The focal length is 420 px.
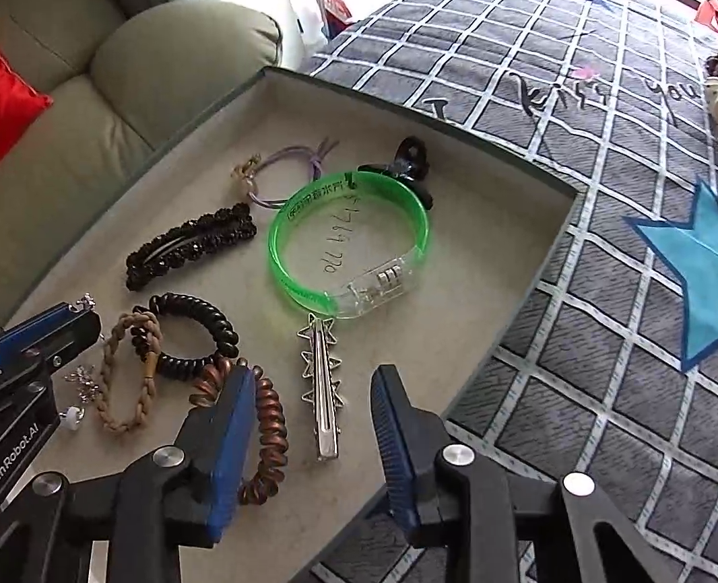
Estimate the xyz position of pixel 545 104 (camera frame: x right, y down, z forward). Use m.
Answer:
(0.127, -0.121, 0.235)

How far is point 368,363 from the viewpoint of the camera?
17.4 centimetres

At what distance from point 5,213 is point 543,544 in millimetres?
660

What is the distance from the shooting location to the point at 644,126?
21.9 centimetres

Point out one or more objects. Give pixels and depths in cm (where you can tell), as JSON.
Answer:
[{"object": "silver star hair clip", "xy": [321, 388], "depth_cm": 16.3}, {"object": "black beaded clip", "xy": [190, 245], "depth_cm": 20.5}, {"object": "beige tray", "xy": [469, 245], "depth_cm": 19.1}, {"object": "brown coil tie", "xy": [263, 434]}, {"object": "black coil tie", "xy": [186, 334]}, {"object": "green bangle", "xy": [348, 239]}]

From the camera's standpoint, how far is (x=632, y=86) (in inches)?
9.44

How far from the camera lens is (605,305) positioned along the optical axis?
173 millimetres

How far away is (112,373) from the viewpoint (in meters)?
0.184

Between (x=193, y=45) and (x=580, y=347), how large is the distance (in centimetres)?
53.9

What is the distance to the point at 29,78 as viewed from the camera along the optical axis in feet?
1.910

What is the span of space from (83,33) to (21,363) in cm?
93.1

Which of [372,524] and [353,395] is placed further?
[353,395]

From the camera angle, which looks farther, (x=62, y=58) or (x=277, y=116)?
(x=62, y=58)

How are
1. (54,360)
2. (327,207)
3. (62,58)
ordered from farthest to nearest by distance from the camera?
(62,58) > (327,207) > (54,360)

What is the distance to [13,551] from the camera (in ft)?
0.139

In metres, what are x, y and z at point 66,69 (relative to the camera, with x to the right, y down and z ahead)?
(-0.627, -0.489, 0.640)

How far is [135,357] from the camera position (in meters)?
0.187

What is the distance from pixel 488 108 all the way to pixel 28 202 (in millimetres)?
551
